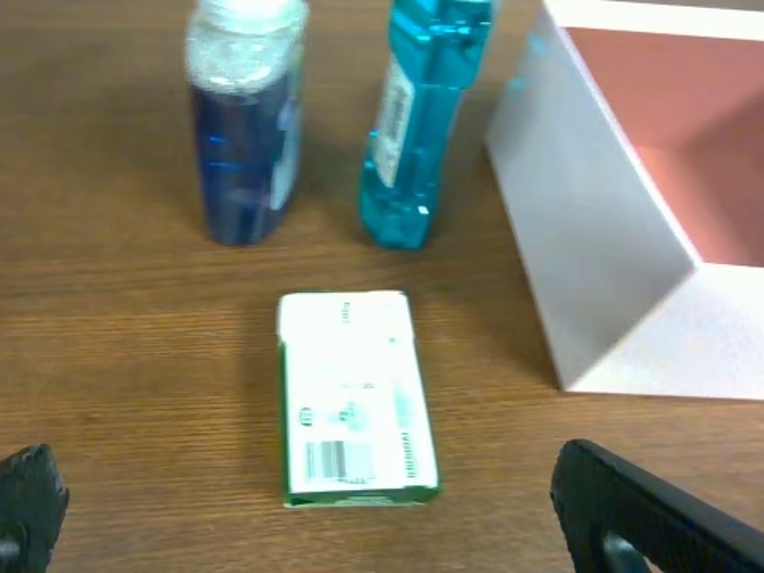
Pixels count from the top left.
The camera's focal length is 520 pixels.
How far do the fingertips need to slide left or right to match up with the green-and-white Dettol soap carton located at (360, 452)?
Right 17 millimeters.
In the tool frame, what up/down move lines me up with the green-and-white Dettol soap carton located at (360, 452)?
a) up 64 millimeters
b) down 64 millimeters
b) down 64 millimeters
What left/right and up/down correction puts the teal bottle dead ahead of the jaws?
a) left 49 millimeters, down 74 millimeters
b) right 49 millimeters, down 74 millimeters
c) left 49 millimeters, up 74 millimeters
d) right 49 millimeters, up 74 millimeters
d) right 49 millimeters, up 74 millimeters
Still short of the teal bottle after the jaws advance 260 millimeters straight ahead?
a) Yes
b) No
b) No
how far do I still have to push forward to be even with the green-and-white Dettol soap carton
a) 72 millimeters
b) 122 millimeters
a) 72 millimeters
